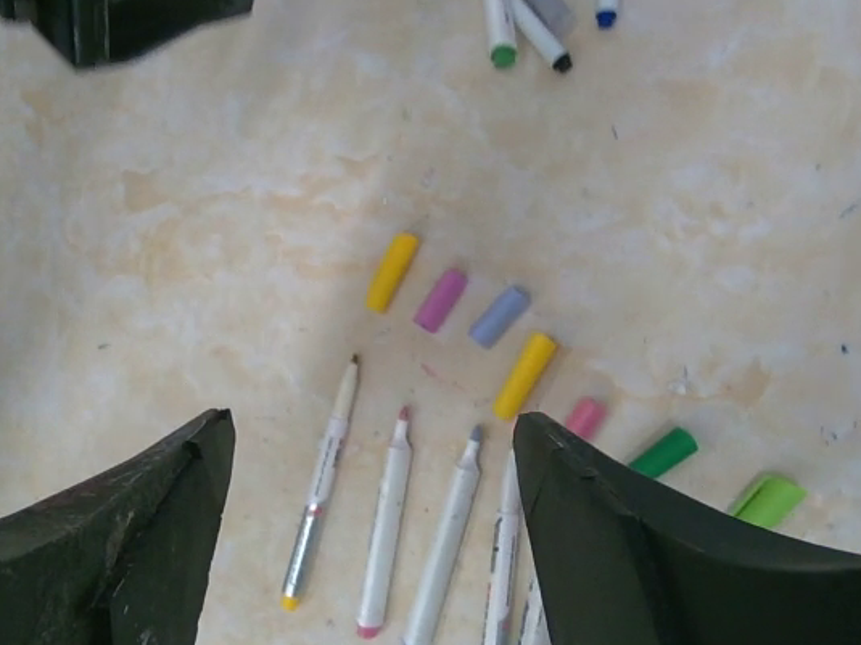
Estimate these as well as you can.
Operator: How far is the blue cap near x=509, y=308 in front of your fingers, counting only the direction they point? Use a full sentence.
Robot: In the pointing direction, the distance still to close between the jaws and the blue cap near x=509, y=308 is 11.7 centimetres.
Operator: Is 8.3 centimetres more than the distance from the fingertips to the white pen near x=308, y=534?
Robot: No.
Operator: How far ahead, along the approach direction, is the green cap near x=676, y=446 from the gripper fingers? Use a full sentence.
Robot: The forward offset of the green cap near x=676, y=446 from the gripper's fingertips along the gripper's axis is 4.9 centimetres.
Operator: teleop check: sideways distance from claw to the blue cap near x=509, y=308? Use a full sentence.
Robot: Measured sideways from the fingers, the position of the blue cap near x=509, y=308 is 5.8 centimetres to the right.
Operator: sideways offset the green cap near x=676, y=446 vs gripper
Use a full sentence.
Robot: I need to move sideways to line up with the green cap near x=676, y=446, and the move is 11.9 centimetres to the right.
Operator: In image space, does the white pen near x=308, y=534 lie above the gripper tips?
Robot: No.
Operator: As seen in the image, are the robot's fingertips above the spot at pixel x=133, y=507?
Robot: Yes.
